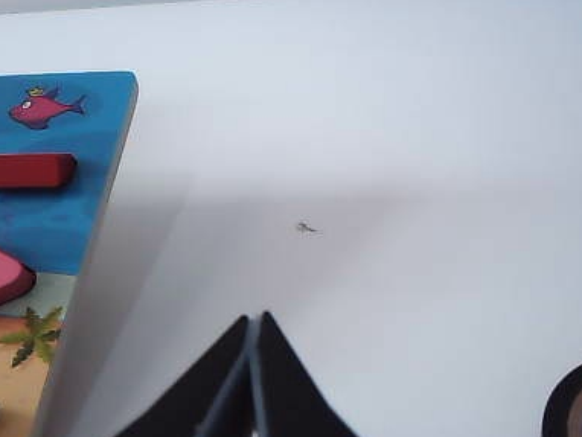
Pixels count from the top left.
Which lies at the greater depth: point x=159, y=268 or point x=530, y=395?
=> point x=159, y=268
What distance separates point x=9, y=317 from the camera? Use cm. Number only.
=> 22.0
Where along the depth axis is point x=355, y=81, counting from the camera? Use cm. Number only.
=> 38.8
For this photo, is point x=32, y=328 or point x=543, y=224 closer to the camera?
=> point x=32, y=328
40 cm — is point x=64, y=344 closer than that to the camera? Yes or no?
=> yes
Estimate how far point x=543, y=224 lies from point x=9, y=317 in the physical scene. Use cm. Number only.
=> 19.6
